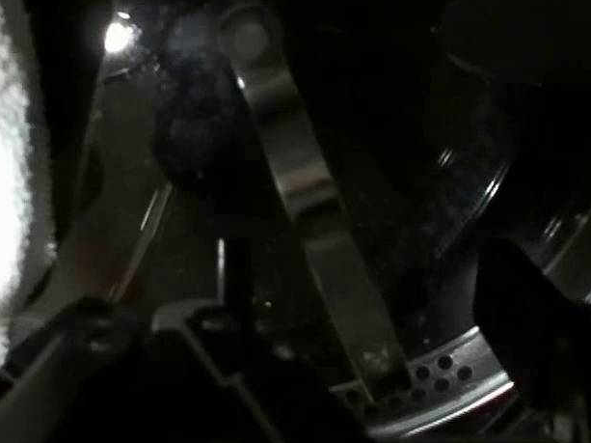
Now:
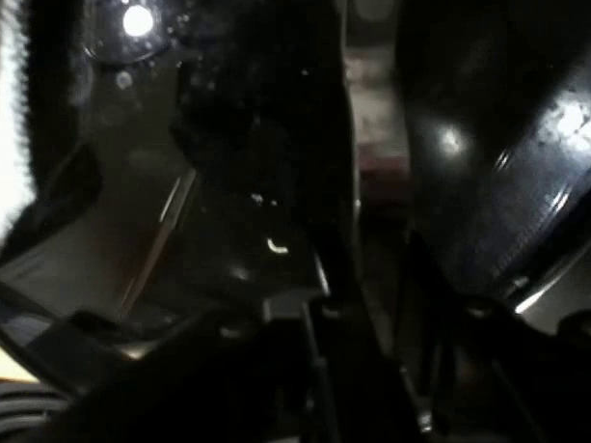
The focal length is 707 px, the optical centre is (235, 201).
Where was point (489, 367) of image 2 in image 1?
on the gripper
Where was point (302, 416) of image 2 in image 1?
on the gripper
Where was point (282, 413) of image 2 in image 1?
on the gripper
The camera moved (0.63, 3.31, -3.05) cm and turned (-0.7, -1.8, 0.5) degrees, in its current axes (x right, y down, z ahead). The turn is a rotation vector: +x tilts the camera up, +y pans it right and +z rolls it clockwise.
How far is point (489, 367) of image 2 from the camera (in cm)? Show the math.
Match in image 1: it moves with the camera, so can't triangulate
Depth ≈ 10.4 cm
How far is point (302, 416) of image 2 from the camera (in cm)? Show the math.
Match in image 1: it moves with the camera, so can't triangulate
Depth ≈ 12.4 cm
